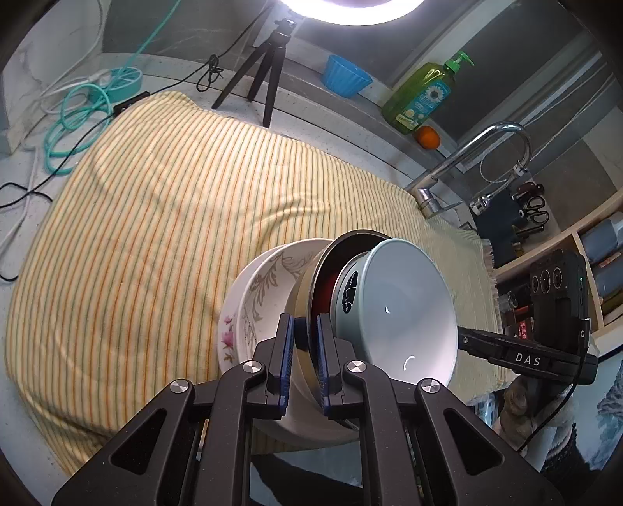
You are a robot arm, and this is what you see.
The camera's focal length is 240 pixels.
Input: The sink tap at (453, 159) — depth?
Output: Around 38 cm
Input: The spot at (483, 148) — depth?
Output: Around 60 cm
Input: The floral plate at (228, 338) — depth?
Output: Around 17 cm
Input: The tripod at (264, 62) — depth?
Output: Around 30 cm
Input: The green soap bottle at (424, 93) — depth?
Output: Around 39 cm
Input: The blue bowl at (345, 79) — depth?
Output: Around 39 cm
Input: Find the distance between the white bowl at (272, 288) and the camera.
Output: Around 20 cm
Input: Distance between the floral plate at (228, 338) and the spot at (129, 360) please
Output: Around 9 cm
